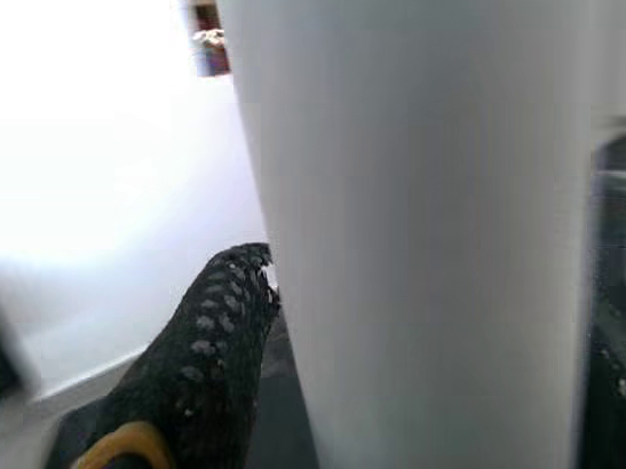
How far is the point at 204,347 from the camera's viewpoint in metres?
0.06

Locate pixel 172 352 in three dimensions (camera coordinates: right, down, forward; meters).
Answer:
(-0.019, 0.016, 0.064)

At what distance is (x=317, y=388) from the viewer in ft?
0.20

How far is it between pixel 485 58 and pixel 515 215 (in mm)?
17

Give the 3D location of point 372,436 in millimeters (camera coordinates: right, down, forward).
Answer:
(8, 26, 60)

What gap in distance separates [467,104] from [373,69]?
10mm

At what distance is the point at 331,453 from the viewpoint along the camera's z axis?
0.07 meters

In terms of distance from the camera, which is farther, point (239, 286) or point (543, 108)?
point (239, 286)

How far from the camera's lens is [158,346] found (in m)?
0.07

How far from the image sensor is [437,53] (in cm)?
4.3

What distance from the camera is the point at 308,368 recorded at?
0.06 m

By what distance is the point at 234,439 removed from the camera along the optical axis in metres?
0.06

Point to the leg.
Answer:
(426, 243)

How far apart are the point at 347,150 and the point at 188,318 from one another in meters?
0.04

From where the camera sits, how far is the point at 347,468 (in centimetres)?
6.5

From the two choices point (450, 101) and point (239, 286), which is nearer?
point (450, 101)
